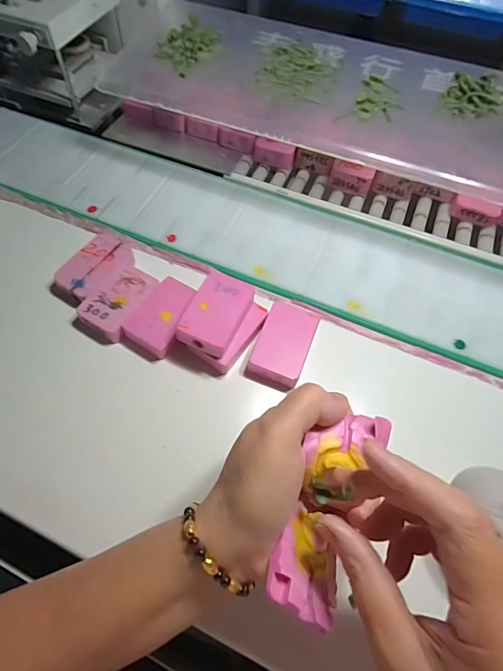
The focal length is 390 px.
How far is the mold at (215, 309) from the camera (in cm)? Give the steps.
Edges: (234, 278), (194, 349)
Actual size ≈ 6.9 cm
Size in the image = √((234 − 194)² + (349 − 278)²) = 81 px
Depth = focal length × actual size ÷ size in the image = 390 × 6.9 ÷ 81 = 33.2 cm
